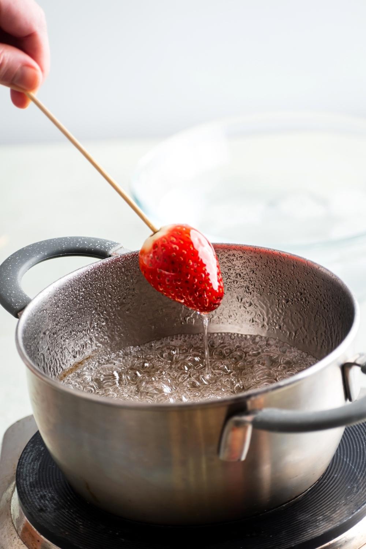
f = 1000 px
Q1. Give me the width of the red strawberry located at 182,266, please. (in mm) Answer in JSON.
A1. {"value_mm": 36}

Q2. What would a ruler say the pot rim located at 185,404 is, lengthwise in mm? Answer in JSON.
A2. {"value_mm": 143}

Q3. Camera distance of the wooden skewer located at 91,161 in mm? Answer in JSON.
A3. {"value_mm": 513}

